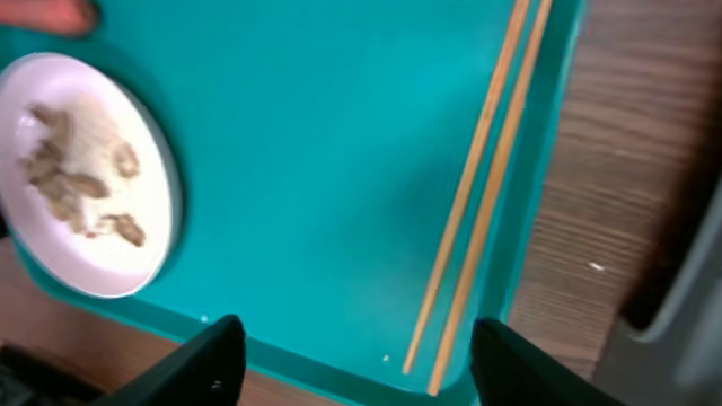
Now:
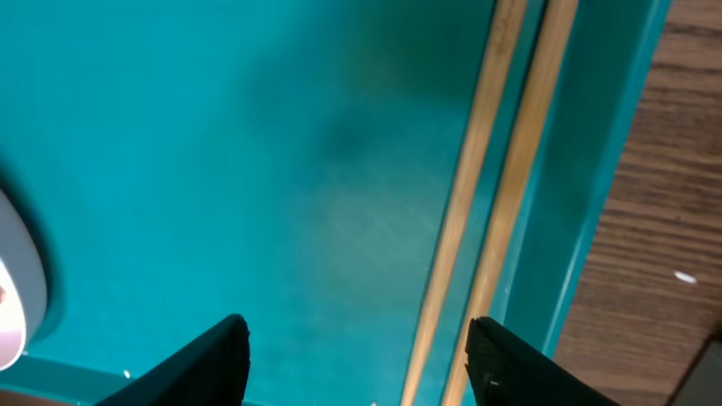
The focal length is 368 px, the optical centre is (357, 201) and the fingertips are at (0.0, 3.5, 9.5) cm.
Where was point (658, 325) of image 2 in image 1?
[583, 302]
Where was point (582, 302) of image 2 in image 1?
[537, 281]
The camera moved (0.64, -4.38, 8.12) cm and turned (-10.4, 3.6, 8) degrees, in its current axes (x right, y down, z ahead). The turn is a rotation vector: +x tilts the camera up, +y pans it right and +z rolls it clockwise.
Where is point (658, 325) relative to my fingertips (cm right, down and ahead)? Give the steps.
Same point in image 1: (583, 302)
Lens distortion: small
Corrected for the turn = (583, 302) rotated by (10.4, -3.6, -8) degrees = (554, 202)
Shift in y = 202 - 325 = -123 px
Pixels from centre = 202 - 201 = 1 px
Depth = (focal length × move down - pixels from centre × move ahead) / shift = (368 × (-4.38) - 1 × 8.12) / (-123) = (-1611.84 - 8.12) / (-123) = -1619.96 / (-123) = 13.2 cm
Right of the camera = (x - centre x) × depth / focal length = (658 - 357) × 13.2 / 368 = 10.8 cm
Down from the camera = (y - centre y) × depth / focal length = (325 - 201) × 13.2 / 368 = 4.4 cm
Offset = (right, down, depth) - fingertips = (10.8, 4.4, 13.2) - (0.0, 3.5, 9.5) = (10.8, 0.9, 3.7) cm
Between the fingers? no
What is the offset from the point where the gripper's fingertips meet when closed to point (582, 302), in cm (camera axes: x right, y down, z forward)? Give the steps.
Same point in image 1: (537, 281)
Lens distortion: small
Corrected for the turn = (537, 281) rotated by (10.4, -3.6, -8) degrees = (511, 189)
Shift in y = 189 - 302 = -113 px
Pixels from centre = 189 - 201 = -12 px
Depth = (focal length × move down - pixels from centre × move ahead) / shift = (368 × (-4.38) - (-12) × 8.12) / (-113) = (-1611.84 - (-97.44)) / (-113) = -1514.4 / (-113) = 13.4 cm
Right of the camera ≈ 8.3 cm
Down from the camera ≈ 3.8 cm
Offset = (right, down, depth) - fingertips = (8.3, 3.8, 13.4) - (0.0, 3.5, 9.5) = (8.3, 0.3, 3.9) cm
Between the fingers? no
